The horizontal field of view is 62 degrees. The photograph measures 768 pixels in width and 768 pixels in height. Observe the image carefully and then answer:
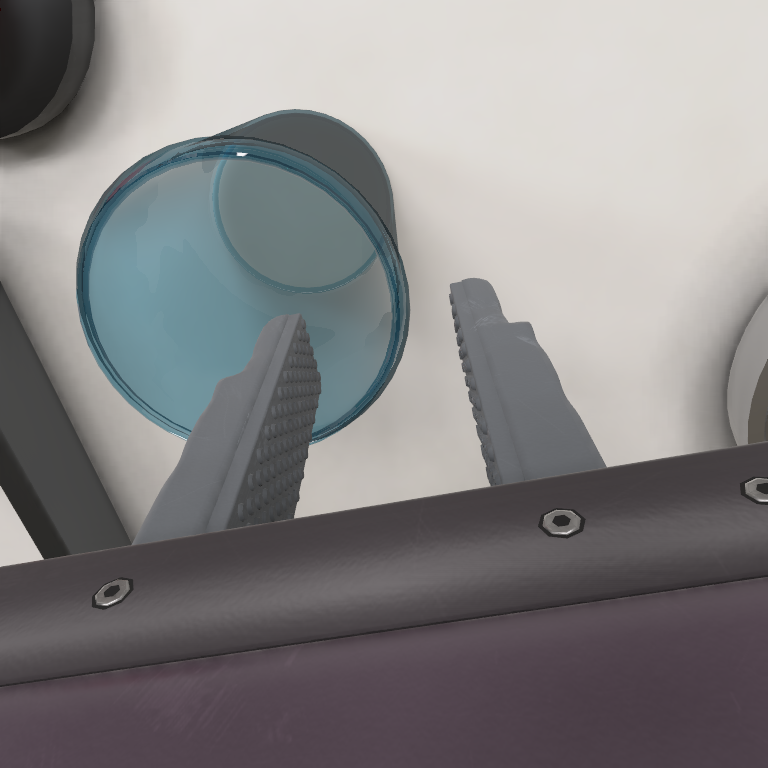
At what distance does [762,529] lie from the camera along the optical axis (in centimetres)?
6.1

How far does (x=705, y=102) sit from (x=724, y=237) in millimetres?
65

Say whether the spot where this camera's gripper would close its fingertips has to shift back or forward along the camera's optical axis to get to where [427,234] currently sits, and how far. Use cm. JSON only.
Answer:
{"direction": "forward", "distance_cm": 13.1}

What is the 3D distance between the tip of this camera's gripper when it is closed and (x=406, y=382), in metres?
0.170

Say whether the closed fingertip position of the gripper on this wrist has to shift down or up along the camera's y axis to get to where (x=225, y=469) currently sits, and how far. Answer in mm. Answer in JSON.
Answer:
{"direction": "down", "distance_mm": 29}

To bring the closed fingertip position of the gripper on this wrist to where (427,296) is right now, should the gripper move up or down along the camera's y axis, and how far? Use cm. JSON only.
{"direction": "up", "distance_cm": 3.1}

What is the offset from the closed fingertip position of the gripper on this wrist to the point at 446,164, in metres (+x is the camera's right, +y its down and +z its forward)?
(0.030, -0.089, 0.116)

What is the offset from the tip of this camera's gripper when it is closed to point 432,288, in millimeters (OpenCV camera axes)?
(25, -35, 144)

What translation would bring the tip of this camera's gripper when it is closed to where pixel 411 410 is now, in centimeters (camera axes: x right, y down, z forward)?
(1.6, 2.9, 17.7)

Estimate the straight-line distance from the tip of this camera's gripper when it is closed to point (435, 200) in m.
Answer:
0.146

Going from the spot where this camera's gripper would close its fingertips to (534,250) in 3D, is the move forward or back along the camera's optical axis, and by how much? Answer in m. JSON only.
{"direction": "forward", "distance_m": 0.134}

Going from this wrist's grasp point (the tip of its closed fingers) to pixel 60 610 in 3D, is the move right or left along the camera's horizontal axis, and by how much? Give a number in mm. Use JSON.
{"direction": "left", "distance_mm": 36}

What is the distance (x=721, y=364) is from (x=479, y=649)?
34.2 cm

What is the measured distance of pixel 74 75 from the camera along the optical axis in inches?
10.81

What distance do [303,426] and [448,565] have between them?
9.8 cm

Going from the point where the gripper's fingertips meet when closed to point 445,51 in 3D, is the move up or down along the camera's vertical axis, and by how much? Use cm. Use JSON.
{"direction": "up", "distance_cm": 13.1}

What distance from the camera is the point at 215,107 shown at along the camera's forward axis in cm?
29.1

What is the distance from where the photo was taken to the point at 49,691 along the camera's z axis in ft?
0.200

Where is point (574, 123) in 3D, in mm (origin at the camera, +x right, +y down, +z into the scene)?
(87, -118, 293)

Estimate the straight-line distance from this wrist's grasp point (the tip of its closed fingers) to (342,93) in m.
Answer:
0.156
